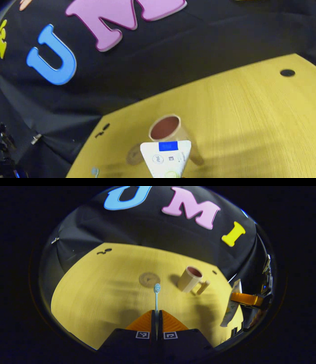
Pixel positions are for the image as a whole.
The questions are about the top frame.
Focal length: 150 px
Which is farther out, the spot at (276, 39) or the toothpaste at (168, 165)?
1: the toothpaste at (168, 165)
2: the spot at (276, 39)
2
how far apart the toothpaste at (168, 165) and the spot at (276, 39)
1: 0.294 metres
2: 2.424 metres
3: 1.200 metres
4: 0.594 metres
4
Let me know the depth of the spot at (94, 122).
1: 0.201 metres
2: 0.404 metres
3: 0.812 metres
4: 0.100 metres
3
In this picture, how far from the camera is the spot at (93, 175)?
1: 0.190 metres
2: 0.376 metres
2
Which is closer to the camera if you compare the spot at (154, 65) and the spot at (236, 138)?
1: the spot at (236, 138)
2: the spot at (154, 65)
1
